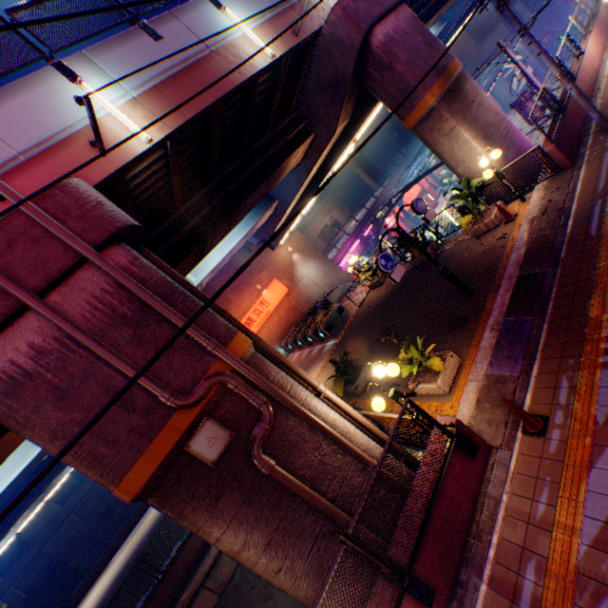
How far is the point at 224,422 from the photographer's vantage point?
218 inches

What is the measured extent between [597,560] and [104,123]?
37.0ft

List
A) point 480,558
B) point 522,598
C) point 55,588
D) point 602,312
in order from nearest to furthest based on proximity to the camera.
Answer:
1. point 522,598
2. point 480,558
3. point 602,312
4. point 55,588

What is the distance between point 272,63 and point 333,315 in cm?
1204

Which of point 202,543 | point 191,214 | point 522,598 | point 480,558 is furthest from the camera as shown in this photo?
point 202,543

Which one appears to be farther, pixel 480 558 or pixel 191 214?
pixel 191 214

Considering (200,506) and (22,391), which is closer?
(22,391)

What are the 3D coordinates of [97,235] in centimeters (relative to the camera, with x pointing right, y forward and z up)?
(-367, 540, 122)

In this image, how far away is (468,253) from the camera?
37.2ft

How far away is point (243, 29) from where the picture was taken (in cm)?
902

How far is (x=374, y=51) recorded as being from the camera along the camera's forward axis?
34.7 ft

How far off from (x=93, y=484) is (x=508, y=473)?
4678cm

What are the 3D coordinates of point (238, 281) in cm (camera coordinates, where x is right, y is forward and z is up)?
(-522, 2438, 179)

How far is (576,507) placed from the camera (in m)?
4.27

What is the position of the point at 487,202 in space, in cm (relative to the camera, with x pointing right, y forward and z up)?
(713, 1179, 392)

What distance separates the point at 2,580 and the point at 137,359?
48503 mm

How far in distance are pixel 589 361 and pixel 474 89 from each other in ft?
38.1

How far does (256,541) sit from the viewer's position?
17.2 feet

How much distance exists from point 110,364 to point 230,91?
25.1 ft

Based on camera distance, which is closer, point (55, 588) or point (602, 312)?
point (602, 312)

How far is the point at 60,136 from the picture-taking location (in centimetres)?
637

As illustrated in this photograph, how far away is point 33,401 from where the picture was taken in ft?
15.0

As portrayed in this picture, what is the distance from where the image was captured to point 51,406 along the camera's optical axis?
4.63m
